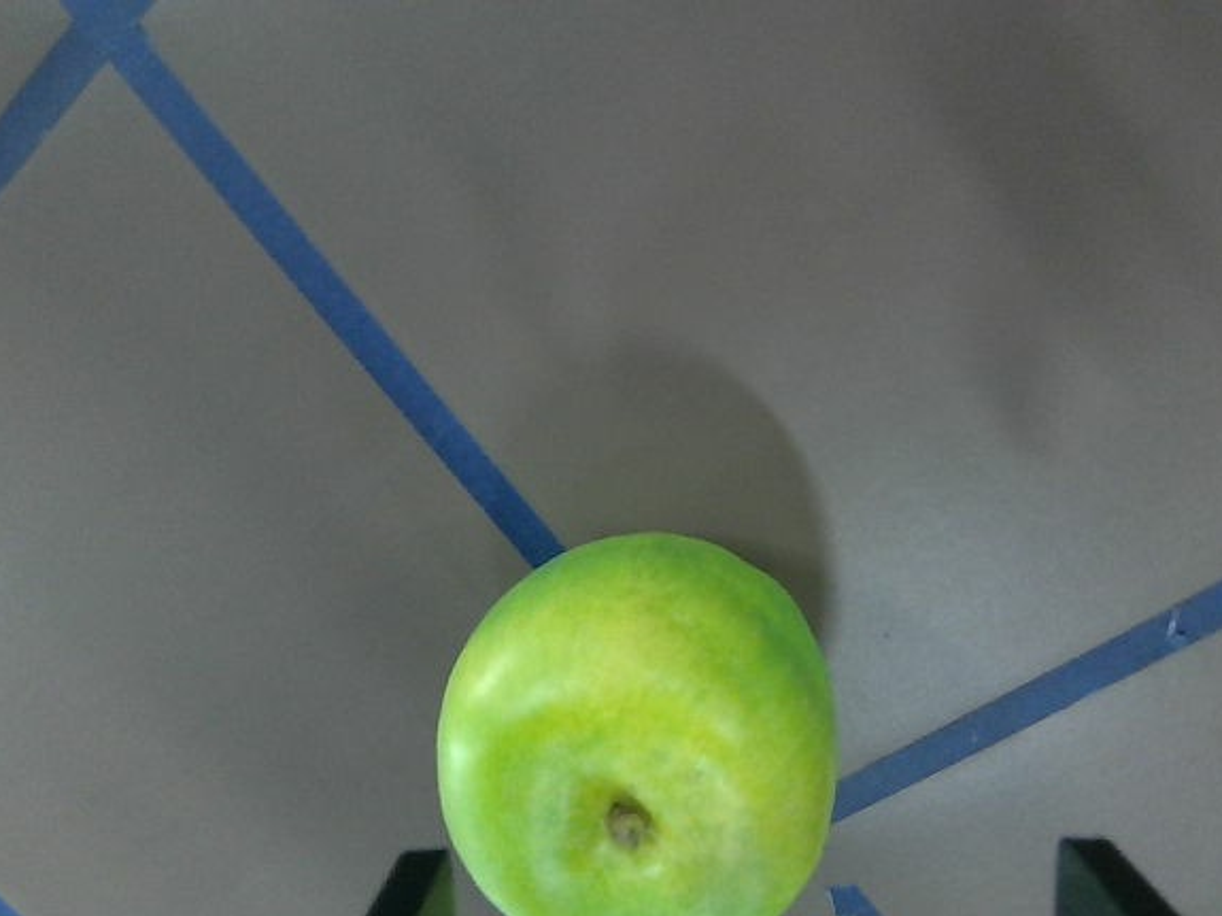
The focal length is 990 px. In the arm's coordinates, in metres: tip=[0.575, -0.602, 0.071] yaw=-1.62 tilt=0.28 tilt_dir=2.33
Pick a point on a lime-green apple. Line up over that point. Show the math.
Lime-green apple: pixel (636, 749)
Spot straight below the gripper: (756, 827)
Error right in the picture ≈ -0.020 m
Error up in the picture ≈ 0.014 m
Picture right, in the arm's axes = (cos(yaw), sin(yaw)) = (cos(-1.62), sin(-1.62)) = (-0.049, -0.999)
Picture up, in the arm's axes = (-sin(yaw), cos(yaw)) = (0.999, -0.049)
Move = error right · picture right + error up · picture up = -0.020 · (-0.049, -0.999) + 0.014 · (0.999, -0.049) = (0.015, 0.019) m
Goal = tip + move = (0.575, -0.602) + (0.015, 0.019) = (0.590, -0.583) m
Length of the move = √(0.015² + 0.019²) = 0.024 m
Lined up before moving (within 0.02 m)? 0.024 ≥ 0.02, so no
